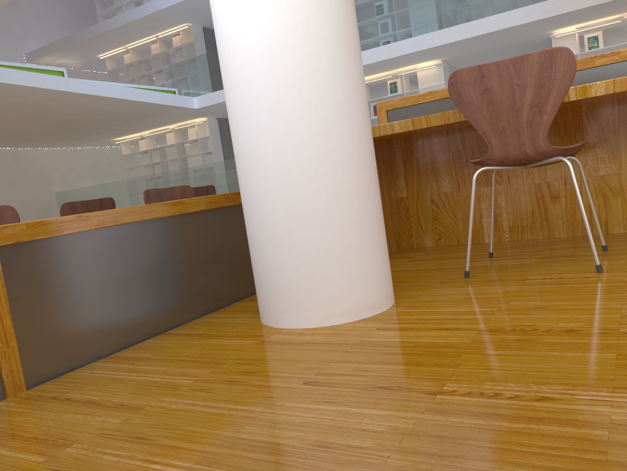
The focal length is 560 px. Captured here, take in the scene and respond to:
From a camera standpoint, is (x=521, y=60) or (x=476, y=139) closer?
(x=521, y=60)

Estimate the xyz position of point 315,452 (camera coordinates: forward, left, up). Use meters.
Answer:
(0.84, 0.00, -0.33)

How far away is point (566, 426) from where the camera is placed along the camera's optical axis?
808mm

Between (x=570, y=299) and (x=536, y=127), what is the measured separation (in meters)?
0.58

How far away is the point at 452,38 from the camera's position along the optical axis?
8235 mm

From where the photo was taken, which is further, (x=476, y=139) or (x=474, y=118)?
(x=476, y=139)

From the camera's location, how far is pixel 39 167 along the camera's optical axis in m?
13.3

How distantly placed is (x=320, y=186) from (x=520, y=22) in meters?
7.39

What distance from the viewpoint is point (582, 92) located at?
76.9 inches

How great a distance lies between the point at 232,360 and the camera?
137cm

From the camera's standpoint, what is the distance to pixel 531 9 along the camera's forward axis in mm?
7641

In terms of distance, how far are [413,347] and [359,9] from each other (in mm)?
8667

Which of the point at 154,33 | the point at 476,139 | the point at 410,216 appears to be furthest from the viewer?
the point at 154,33

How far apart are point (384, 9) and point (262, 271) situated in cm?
813

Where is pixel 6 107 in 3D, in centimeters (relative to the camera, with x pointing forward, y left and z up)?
(923, 507, 212)

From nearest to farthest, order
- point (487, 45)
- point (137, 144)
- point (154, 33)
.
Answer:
point (487, 45), point (154, 33), point (137, 144)

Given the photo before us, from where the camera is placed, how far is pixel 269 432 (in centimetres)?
93

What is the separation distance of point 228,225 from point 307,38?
2.77 ft

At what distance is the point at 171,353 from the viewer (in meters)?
1.52

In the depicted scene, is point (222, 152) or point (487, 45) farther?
point (222, 152)

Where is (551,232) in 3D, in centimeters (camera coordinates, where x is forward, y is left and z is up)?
(250, -107, 1)

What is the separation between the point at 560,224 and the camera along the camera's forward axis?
247cm

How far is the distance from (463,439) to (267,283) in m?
0.90
